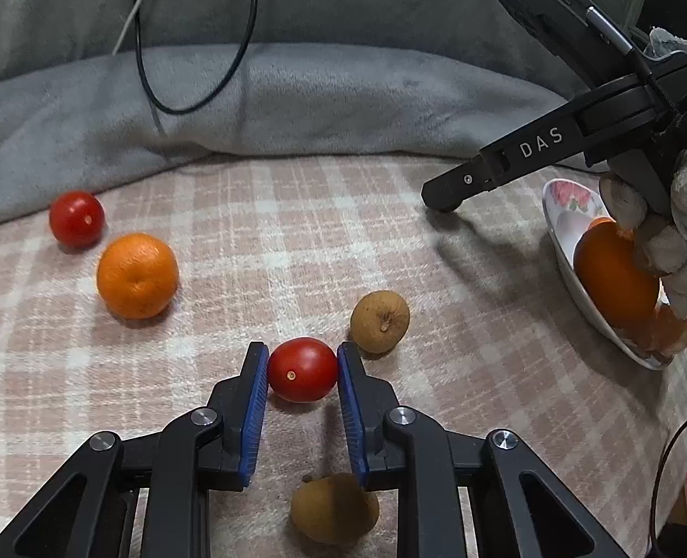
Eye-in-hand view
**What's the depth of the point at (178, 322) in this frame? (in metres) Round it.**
approximately 0.13 metres

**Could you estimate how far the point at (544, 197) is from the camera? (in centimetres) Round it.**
approximately 21 centimetres

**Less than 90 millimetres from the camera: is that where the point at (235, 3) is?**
no

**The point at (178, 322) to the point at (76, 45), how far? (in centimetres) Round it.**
approximately 20 centimetres

